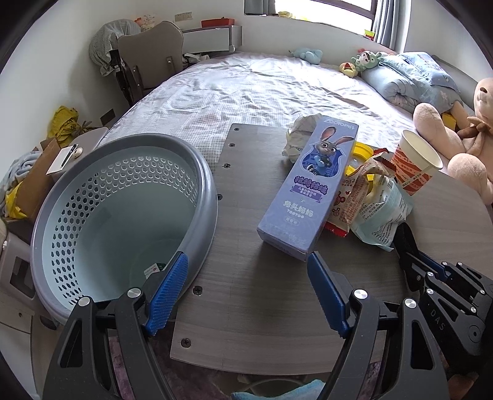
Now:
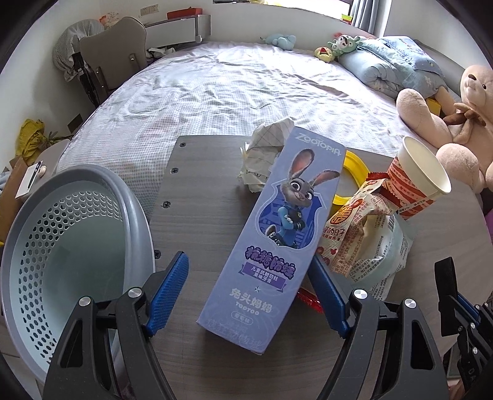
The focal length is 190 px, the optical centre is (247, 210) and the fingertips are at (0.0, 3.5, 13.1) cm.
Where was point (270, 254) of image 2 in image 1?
[310, 180]
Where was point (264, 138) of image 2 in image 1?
[303, 124]
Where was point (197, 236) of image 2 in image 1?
[251, 188]
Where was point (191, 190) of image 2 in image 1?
[246, 159]
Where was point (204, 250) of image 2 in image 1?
[255, 197]
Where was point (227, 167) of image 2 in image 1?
[272, 147]
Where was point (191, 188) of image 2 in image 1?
[246, 158]
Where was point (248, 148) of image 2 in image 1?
[292, 131]
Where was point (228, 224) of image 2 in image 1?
[274, 182]
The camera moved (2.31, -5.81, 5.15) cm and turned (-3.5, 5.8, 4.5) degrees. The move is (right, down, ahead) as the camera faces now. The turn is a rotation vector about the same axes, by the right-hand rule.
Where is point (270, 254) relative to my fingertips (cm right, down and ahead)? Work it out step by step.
Match in image 1: (310, 180)
Lens distortion: small
Without the rotation = (310, 180) rotated by (3.5, -5.8, -4.5) degrees = (287, 165)
Shift in y = 165 - 254 = -89 px
Pixels from centre = 165 - 210 = -45 px
Depth = (focal length * move down - pixels from centre * move ahead) / shift = (190 * (-5.81) - (-45) * 5.15) / (-89) = (-1103.9 - (-231.75)) / (-89) = -872.15 / (-89) = 9.8 cm
Right of the camera = (x - centre x) * depth / focal length = (270 - 247) * 9.8 / 190 = 1.2 cm
Down from the camera = (y - centre y) * depth / focal length = (254 - 210) * 9.8 / 190 = 2.3 cm
Offset = (right, down, depth) - fingertips = (1.2, 2.3, 9.8) - (0.0, 3.5, 13.1) = (1.2, -1.2, -3.3) cm
Between the fingers? no
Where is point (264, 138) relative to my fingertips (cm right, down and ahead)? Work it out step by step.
Match in image 1: (303, 124)
Lens distortion: too large to triangulate
Depth by eye ≈ 15.6 cm
Right of the camera ≈ 1.5 cm
Down from the camera ≈ -6.2 cm
Offset = (right, down, depth) - fingertips = (1.5, -6.2, 15.6) - (0.0, 3.5, 13.1) = (1.5, -9.7, 2.5) cm
Between the fingers? no
